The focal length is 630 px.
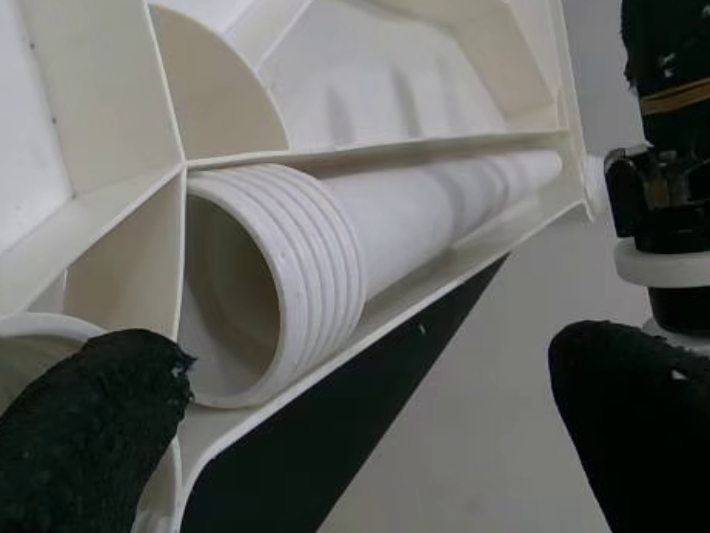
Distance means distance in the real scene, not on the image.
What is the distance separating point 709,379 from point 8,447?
77mm

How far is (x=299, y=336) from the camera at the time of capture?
134mm

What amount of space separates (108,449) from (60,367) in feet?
0.045

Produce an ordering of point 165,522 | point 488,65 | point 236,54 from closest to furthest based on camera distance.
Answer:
point 165,522 → point 236,54 → point 488,65

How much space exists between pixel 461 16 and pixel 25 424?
0.301 m

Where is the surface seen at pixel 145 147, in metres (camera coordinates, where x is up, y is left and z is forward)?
(0.024, 0.043, 0.128)

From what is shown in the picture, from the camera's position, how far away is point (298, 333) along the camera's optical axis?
133 mm

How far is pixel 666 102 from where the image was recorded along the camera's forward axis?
0.666 feet

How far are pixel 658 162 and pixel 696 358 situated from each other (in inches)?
5.99

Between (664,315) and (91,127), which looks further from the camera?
(664,315)

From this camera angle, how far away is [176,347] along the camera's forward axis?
0.097 m

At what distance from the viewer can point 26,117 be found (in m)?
0.127

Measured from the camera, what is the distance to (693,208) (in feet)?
0.691

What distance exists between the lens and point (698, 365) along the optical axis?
0.251ft

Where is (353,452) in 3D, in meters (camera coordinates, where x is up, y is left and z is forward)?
(-0.087, 0.001, 0.290)

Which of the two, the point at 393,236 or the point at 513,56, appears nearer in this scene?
the point at 393,236

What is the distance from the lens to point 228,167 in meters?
0.140

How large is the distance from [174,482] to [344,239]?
0.065m

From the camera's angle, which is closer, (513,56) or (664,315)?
(664,315)

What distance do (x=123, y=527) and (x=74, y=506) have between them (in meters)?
0.016

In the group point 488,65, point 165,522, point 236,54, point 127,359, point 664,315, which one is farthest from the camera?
point 488,65

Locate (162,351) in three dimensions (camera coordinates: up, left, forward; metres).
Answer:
(-0.013, 0.029, 0.091)

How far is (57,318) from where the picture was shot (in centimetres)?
9.8
